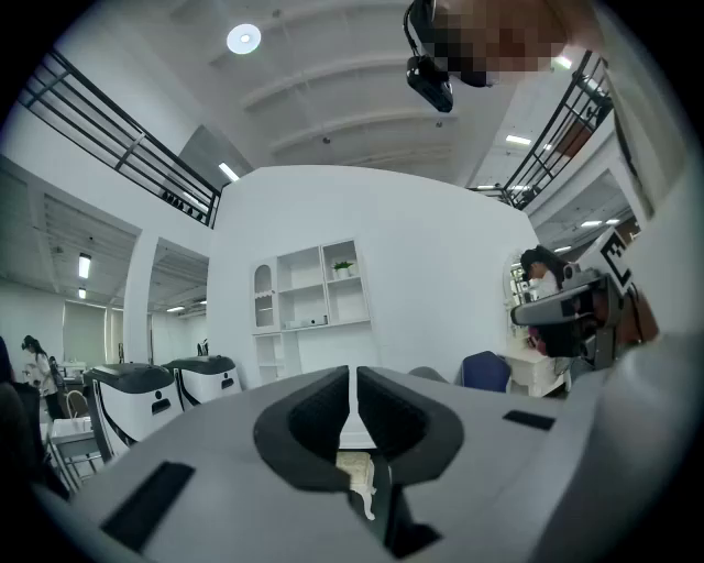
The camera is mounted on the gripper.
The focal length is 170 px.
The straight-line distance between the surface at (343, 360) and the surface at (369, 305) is 0.57 m.
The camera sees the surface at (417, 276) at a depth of 1.40 m.
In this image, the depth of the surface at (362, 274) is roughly 1.23 m.
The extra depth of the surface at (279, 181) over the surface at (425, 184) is 0.40 m.
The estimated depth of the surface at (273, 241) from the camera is 1.77 m.
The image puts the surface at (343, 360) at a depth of 1.34 m.
